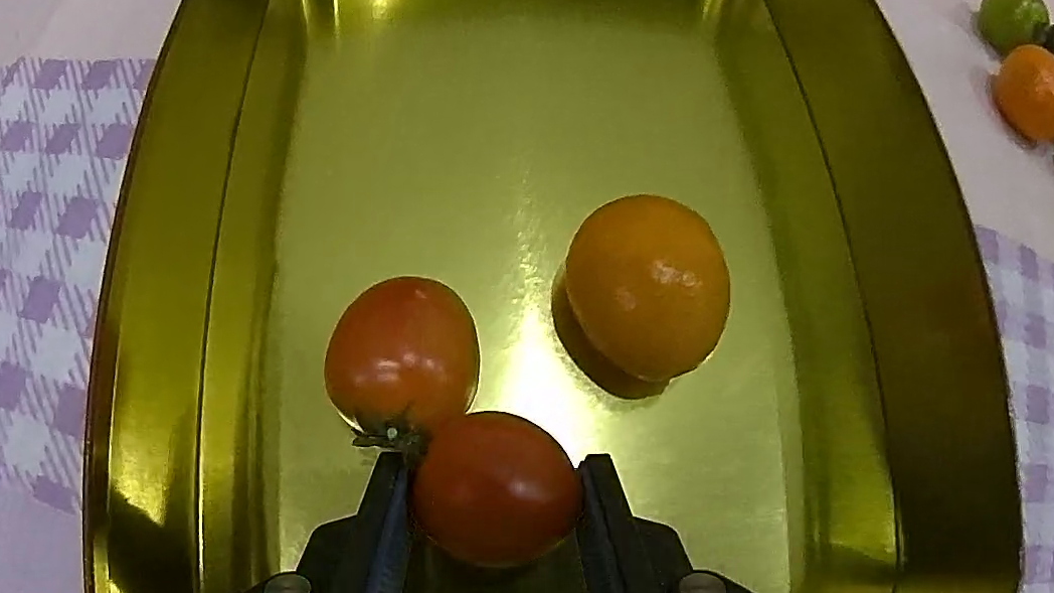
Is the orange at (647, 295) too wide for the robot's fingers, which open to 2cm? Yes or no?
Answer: yes
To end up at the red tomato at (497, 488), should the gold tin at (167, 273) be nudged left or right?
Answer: right
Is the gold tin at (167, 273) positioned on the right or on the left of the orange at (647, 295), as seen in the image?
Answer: left
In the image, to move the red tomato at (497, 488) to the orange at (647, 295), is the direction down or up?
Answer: up
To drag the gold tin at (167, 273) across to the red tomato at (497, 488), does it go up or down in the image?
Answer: down
